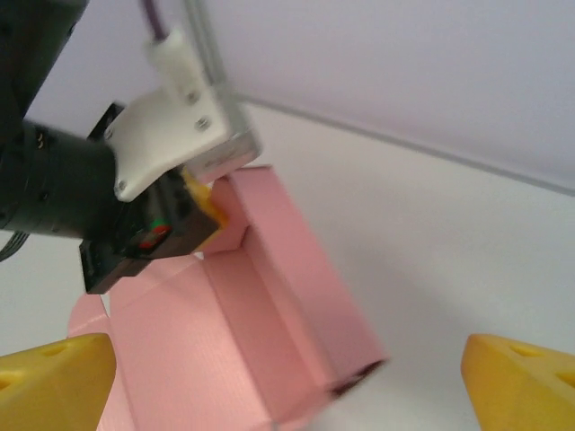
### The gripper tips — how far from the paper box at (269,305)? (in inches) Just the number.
8.1

